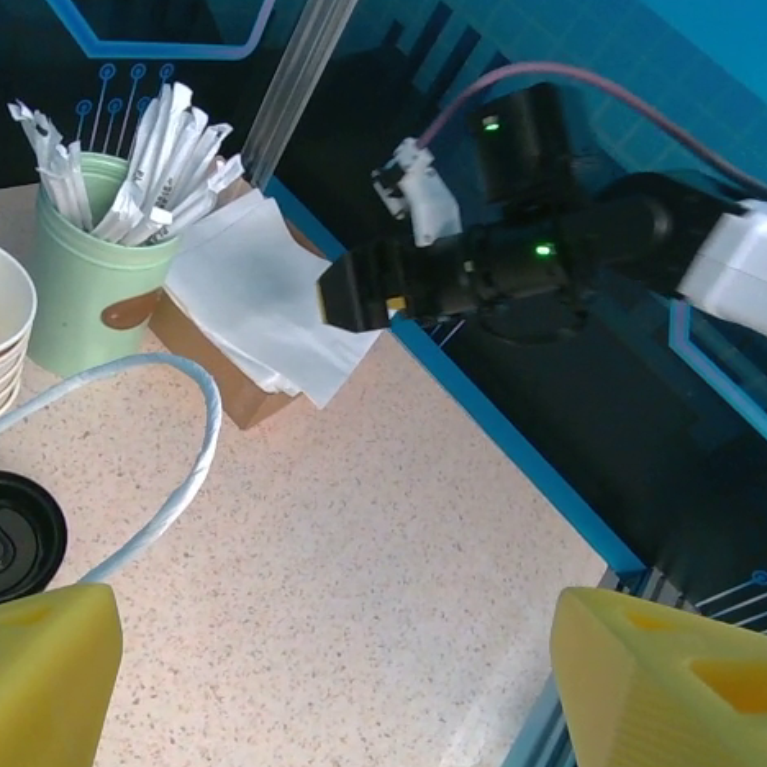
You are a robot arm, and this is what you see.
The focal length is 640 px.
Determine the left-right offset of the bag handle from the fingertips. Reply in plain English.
About 3.8 centimetres left, I think.
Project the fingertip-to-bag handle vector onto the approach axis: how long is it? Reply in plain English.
Estimated 5.8 centimetres.
